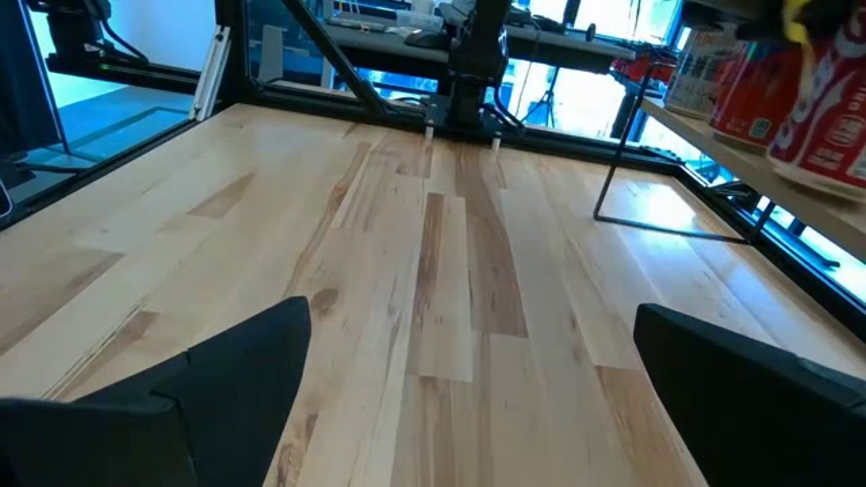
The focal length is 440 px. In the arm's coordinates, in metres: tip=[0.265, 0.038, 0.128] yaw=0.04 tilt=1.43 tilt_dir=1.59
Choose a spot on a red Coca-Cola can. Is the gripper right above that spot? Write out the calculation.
Red Coca-Cola can: at (816, 153)
Spot straight below the gripper: below the picture
Error right in the picture ~ 0.193 m
Error up in the picture ~ 0.147 m
Picture right, in the arm's axes = (cos(yaw), sin(yaw)) = (cos(0.04), sin(0.04)) = (0.999, 0.040)
Picture up, in the arm's axes = (-sin(yaw), cos(yaw)) = (-0.040, 0.999)
Move = error right * picture right + error up * picture up = 0.193 * (0.999, 0.040) + 0.147 * (-0.040, 0.999) = (0.187, 0.155) m
Goal = tip + move = (0.265, 0.038) + (0.187, 0.155) = (0.452, 0.193) m
Distance to move = sqrt(0.187**2 + 0.155**2) = 0.243 m
Lined up (within 0.02 m)? 0.243 >= 0.02, so no
